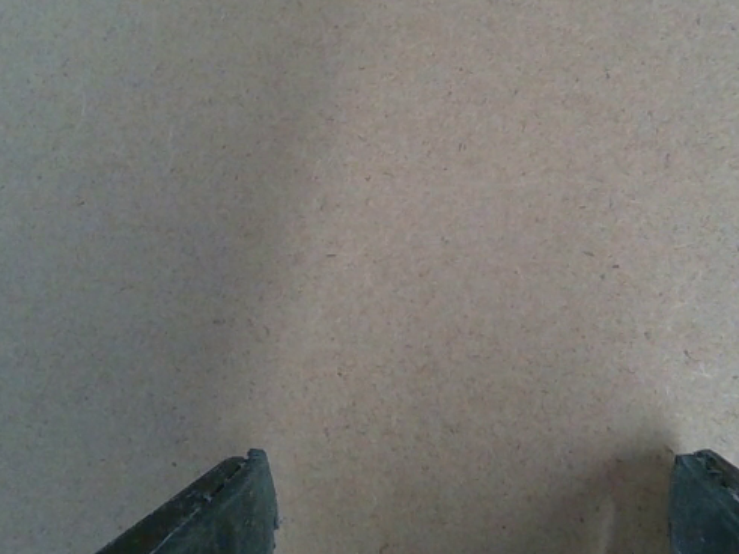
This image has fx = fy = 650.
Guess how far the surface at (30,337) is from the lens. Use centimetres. About 11.6 cm.
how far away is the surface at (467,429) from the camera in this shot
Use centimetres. About 9.8 cm.
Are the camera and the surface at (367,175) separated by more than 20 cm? No.
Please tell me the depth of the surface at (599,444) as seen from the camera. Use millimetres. About 93 mm.
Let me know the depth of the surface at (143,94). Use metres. About 0.118 m.
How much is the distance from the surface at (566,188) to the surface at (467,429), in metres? About 0.040 m.
